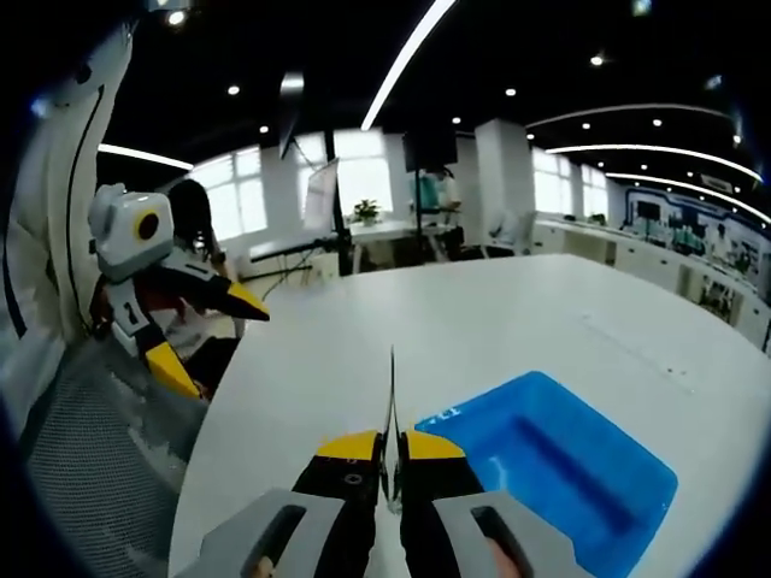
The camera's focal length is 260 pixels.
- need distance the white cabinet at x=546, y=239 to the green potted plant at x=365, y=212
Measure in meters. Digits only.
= 2.284
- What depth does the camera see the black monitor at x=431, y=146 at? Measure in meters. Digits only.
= 1.529
